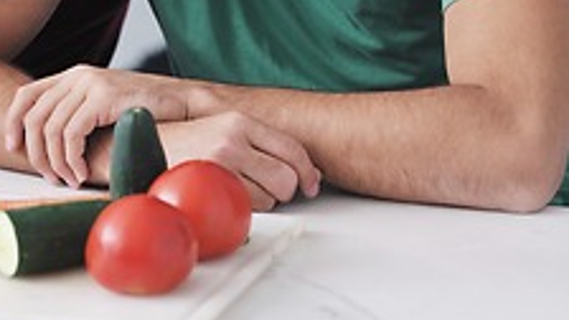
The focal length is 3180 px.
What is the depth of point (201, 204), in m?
2.314
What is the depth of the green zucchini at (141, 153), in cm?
236.2
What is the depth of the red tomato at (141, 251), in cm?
224.7
